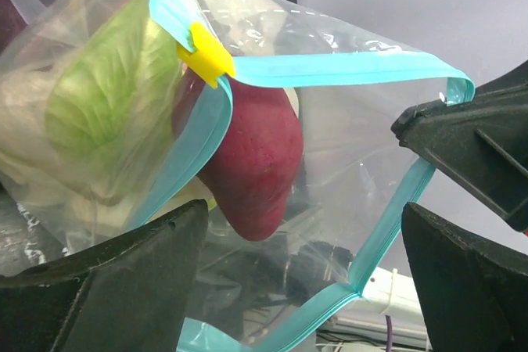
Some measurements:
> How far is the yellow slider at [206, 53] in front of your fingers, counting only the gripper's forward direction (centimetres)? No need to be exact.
Approximately 1 cm.
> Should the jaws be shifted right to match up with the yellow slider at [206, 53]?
no
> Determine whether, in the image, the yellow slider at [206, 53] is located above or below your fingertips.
Above.
